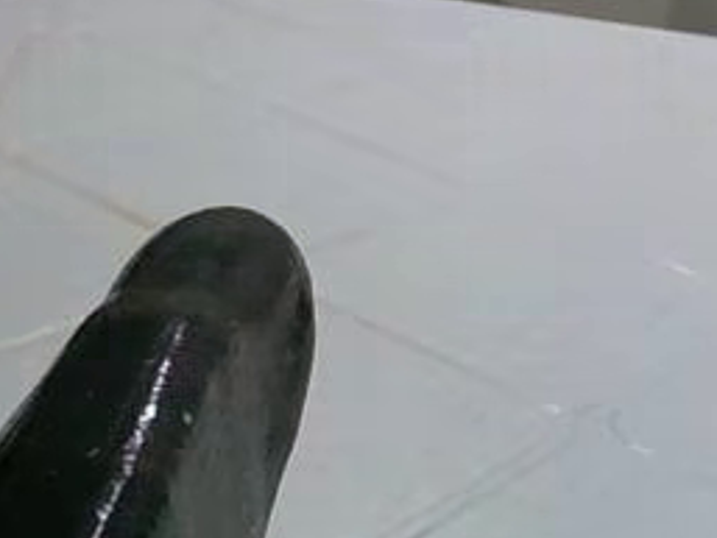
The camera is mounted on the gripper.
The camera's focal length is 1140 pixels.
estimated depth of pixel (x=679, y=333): 36 cm
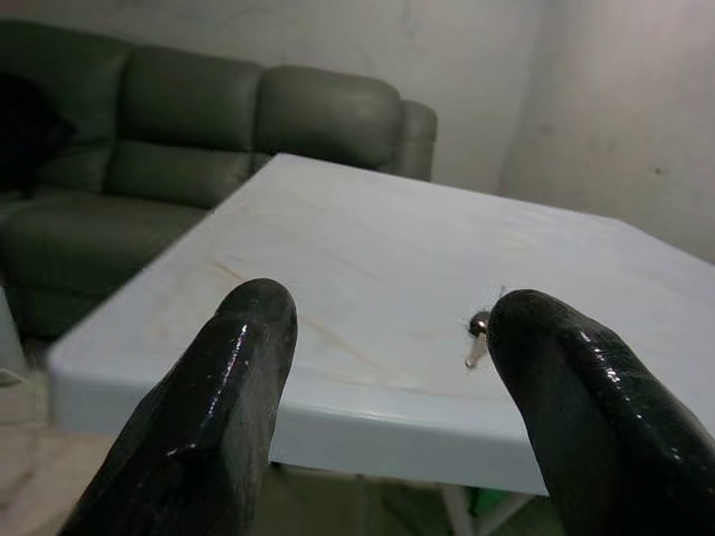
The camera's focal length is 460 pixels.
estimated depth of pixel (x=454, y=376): 30 cm
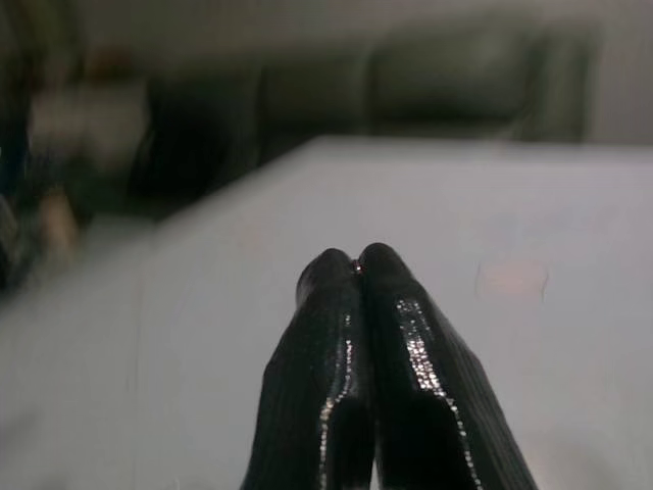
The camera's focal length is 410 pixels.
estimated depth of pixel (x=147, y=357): 29 cm
